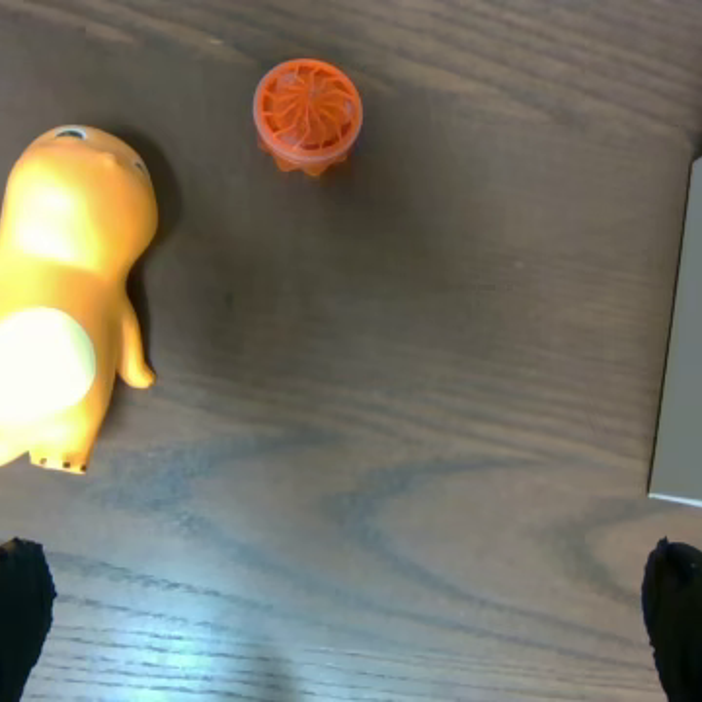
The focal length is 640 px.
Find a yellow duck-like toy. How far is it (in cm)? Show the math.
Position in the image: (38, 340)
Endpoints: (17, 455), (25, 153)
Span in pixels = √((25 − 17)² + (455 − 153)²) = 302 px
Actual span ≈ 11.6 cm
Depth = focal length × actual span ÷ span in pixels = 640 × 11.6 ÷ 302 = 24.6 cm
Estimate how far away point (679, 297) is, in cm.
33.4
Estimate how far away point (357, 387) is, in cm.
30.9
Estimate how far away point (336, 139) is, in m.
0.301
